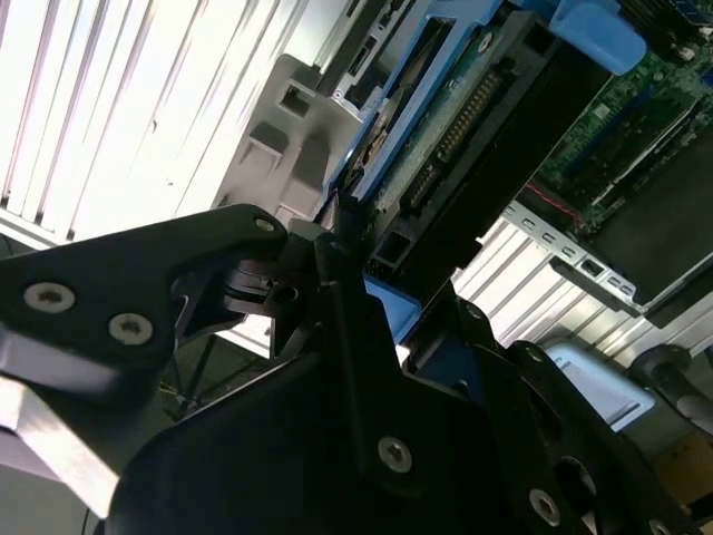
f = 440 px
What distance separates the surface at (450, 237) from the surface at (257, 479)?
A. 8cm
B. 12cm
A
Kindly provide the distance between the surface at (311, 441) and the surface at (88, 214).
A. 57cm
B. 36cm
A
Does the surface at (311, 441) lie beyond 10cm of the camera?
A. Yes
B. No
B
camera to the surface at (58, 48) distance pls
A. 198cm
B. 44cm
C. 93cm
B
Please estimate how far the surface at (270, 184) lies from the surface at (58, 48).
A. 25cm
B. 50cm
A
